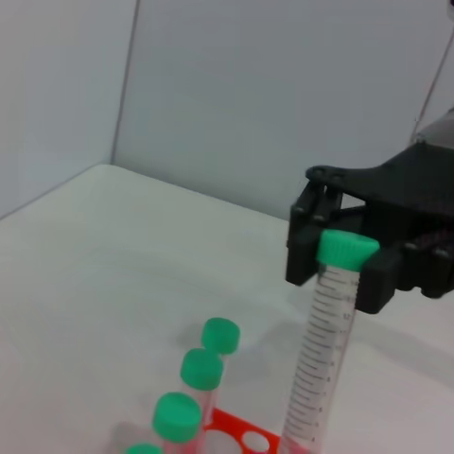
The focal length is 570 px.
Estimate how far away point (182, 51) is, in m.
0.755
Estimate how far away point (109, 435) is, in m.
0.383
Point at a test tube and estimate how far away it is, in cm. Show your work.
Position in the image: (177, 416)
Opposite edges: (152, 423), (200, 423)
Apparent span = 200 - 152 = 48 px
Actual span: about 2.0 cm
Depth = focal length * actual span / apparent span = 570 * 2.0 / 48 = 23.8 cm
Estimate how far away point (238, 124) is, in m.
0.769
